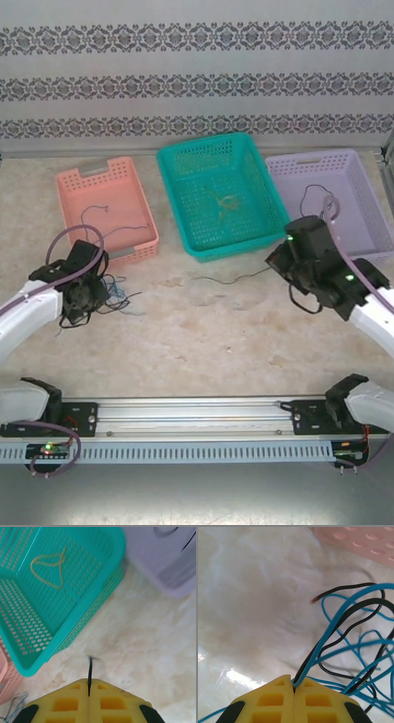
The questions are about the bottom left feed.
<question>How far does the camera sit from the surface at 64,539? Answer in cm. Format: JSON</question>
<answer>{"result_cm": 36.0}</answer>
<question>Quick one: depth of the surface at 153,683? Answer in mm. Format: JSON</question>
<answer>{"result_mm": 254}</answer>
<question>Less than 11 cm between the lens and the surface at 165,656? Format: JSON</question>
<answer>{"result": false}</answer>
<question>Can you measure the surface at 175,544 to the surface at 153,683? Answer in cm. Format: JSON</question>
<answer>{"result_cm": 21.4}</answer>
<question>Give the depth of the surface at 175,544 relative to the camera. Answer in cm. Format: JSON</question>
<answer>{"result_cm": 24.6}</answer>
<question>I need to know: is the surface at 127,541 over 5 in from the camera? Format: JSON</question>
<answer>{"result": true}</answer>
